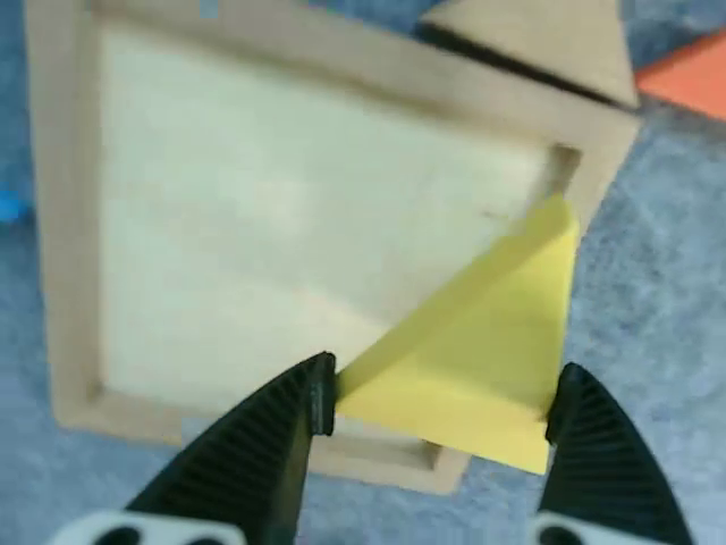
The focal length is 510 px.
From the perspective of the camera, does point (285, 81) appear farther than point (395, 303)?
No

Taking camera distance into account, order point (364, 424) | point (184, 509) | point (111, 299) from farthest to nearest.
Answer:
point (364, 424) > point (111, 299) > point (184, 509)

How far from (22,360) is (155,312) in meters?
0.046

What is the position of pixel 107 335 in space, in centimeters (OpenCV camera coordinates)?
(-7.2, 1.7, 13.7)

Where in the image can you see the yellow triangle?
(477,363)

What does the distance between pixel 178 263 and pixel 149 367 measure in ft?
0.117

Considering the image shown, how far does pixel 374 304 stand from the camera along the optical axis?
13.4 centimetres

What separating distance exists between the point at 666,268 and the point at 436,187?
0.065 m

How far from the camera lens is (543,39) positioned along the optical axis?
0.098 meters

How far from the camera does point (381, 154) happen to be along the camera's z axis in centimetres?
11.5

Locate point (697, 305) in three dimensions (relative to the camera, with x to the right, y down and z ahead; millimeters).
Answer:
(86, 9, 137)

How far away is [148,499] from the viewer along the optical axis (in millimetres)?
77

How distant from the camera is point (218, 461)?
3.40 inches

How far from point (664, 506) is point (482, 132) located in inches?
2.99

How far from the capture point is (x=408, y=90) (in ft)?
0.335

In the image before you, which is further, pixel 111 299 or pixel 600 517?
pixel 111 299

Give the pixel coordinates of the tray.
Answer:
[284, 227]

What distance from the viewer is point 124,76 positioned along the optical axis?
0.106 metres

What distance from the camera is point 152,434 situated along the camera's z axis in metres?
0.149
